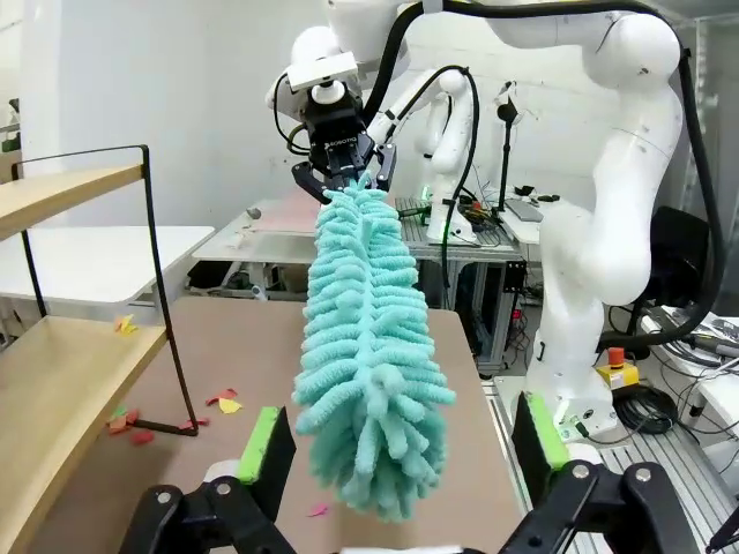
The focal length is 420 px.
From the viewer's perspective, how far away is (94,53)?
135.0 centimetres

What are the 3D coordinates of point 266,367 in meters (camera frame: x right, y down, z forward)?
(-0.176, 0.110, 0.635)

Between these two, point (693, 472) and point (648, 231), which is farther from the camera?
point (693, 472)

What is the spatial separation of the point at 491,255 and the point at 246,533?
168.2 centimetres

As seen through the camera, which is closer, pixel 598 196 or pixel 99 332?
pixel 99 332

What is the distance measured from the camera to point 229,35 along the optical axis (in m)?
2.538

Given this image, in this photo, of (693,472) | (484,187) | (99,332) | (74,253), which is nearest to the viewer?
(99,332)

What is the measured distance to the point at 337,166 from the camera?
45.2cm

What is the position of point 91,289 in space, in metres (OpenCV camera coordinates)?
(-0.699, -0.022, 0.855)

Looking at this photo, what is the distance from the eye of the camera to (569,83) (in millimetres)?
2727

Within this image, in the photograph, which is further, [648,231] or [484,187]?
[484,187]

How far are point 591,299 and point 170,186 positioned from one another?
2554 mm

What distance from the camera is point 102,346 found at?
0.370m

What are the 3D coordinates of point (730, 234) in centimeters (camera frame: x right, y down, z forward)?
(242.6, -43.5, 210.8)

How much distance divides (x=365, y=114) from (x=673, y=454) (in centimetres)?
79.1

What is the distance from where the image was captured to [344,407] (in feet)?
0.498

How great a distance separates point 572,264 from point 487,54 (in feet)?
9.135

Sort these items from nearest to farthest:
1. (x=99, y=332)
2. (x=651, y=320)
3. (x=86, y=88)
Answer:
(x=99, y=332) < (x=651, y=320) < (x=86, y=88)

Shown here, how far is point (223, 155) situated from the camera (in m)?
2.959

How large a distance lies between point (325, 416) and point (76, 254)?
1329 mm

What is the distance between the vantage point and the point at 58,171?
4.409ft

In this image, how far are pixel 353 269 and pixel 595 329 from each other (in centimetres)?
54.9

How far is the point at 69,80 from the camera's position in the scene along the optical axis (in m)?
1.247
